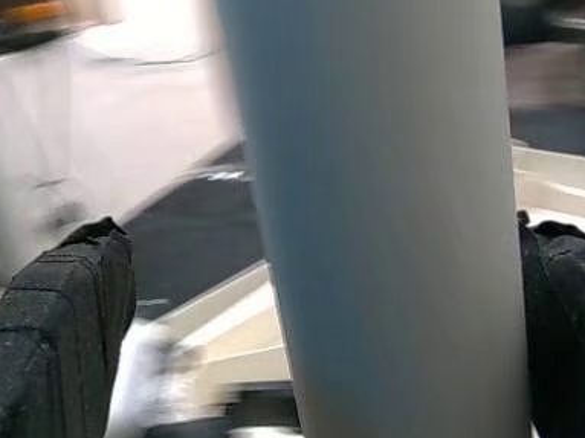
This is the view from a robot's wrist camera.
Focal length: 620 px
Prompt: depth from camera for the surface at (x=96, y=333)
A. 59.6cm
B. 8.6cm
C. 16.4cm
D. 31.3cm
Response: B.

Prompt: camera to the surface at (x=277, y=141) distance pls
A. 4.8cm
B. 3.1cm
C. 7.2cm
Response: C.

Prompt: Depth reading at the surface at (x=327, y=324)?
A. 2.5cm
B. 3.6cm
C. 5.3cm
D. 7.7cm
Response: D.

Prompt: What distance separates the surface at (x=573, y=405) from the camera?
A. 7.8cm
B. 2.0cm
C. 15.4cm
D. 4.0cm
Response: A.

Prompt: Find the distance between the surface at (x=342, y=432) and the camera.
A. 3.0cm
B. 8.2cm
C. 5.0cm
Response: B.

